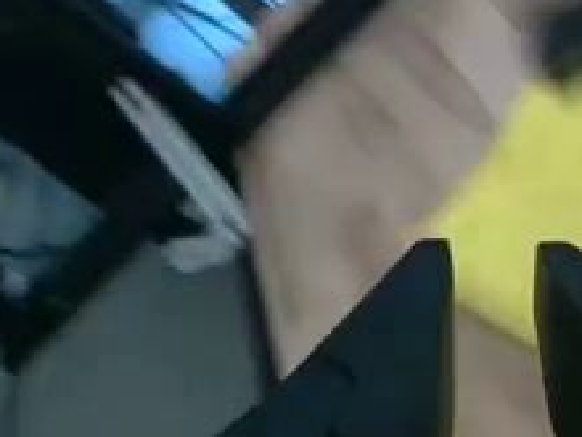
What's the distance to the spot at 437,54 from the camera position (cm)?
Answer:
58.3 cm
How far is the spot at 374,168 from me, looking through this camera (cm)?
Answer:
56.2 cm
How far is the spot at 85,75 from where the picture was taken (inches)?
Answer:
26.7 in
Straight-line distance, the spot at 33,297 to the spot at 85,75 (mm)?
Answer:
225 mm
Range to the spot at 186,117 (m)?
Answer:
0.713 m
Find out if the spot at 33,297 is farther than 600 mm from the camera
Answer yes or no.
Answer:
Yes
